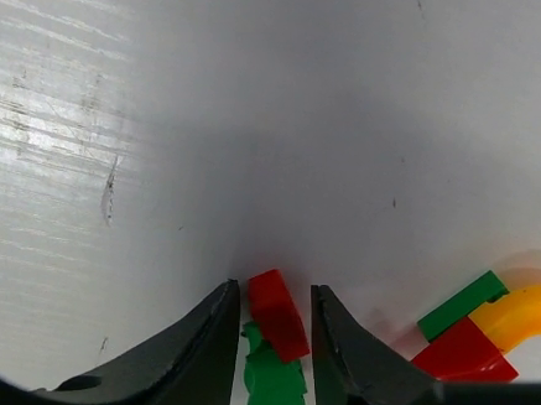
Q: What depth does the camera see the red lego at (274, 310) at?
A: 5.6 inches
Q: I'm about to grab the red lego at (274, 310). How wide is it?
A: 0.5 inches
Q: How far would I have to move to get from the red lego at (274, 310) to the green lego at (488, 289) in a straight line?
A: 2.9 inches
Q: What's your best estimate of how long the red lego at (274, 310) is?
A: 1.1 inches
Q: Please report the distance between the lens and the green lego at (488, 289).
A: 6.4 inches
